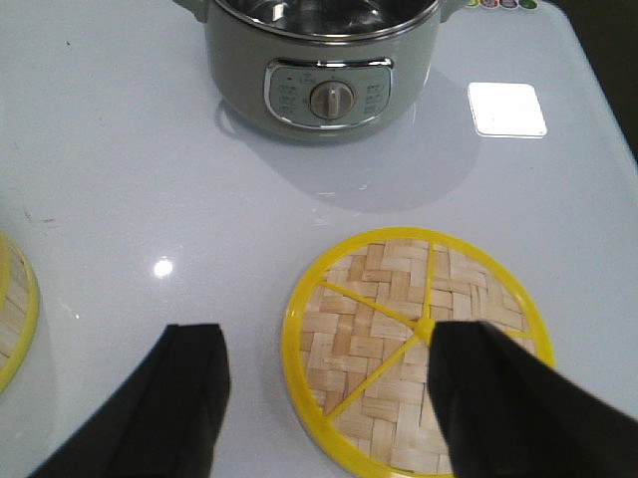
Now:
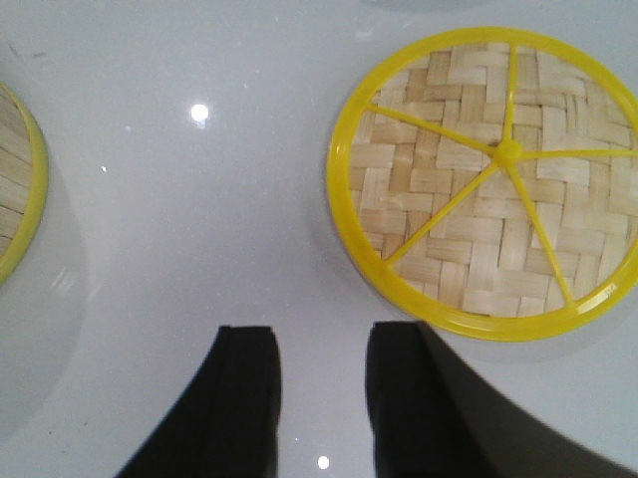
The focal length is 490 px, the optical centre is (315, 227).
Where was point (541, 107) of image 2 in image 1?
[452, 292]
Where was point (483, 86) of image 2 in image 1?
[408, 272]
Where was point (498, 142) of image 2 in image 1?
[419, 318]
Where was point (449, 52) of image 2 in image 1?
[383, 244]
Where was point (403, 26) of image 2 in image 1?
[349, 221]
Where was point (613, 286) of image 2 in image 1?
hidden
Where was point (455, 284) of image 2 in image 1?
[384, 440]
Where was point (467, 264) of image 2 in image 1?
[394, 422]
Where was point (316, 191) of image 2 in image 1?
[271, 350]
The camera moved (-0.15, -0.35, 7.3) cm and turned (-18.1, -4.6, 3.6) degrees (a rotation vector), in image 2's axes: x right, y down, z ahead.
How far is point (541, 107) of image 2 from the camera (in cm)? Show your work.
In image 1: (452, 292)
Lens distortion: small
Corrected for the turn = (452, 292) rotated by (18.1, 4.6, -3.6) degrees = (497, 125)
Shift in x = 497 - 541 = -44 px
Pixels from centre = 497 - 315 = 182 px
Depth = (focal length * move right - pixels from centre * move ahead) / shift = (490 * (-0.15) - 182 * 7.3) / (-44) = (-73.5 - 1328.6) / (-44) = -1402.1 / (-44) = 31.9 cm
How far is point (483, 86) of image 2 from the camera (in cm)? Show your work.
In image 1: (408, 272)
Lens distortion: small
Corrected for the turn = (408, 272) rotated by (18.1, 4.6, -3.6) degrees = (450, 107)
Shift in x = 450 - 483 = -33 px
Pixels from centre = 450 - 315 = 135 px
Depth = (focal length * move right - pixels from centre * move ahead) / shift = (490 * (-0.15) - 135 * 7.3) / (-33) = (-73.5 - 985.5) / (-33) = -1059 / (-33) = 32.1 cm
